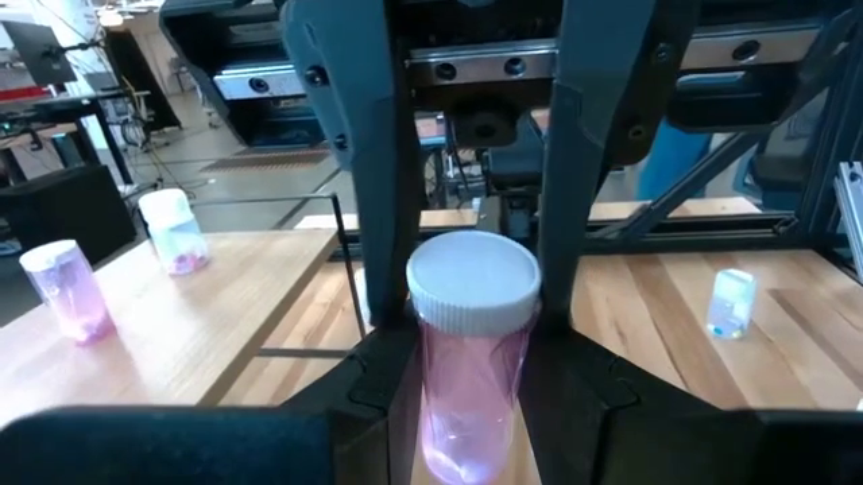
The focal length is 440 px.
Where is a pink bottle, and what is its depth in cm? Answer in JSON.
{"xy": [55, 263], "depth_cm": 25.3}
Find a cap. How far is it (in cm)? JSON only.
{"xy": [475, 278], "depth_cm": 8.7}
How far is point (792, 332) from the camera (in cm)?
41.6
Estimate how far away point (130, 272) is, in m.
0.360
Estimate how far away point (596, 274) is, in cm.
54.9
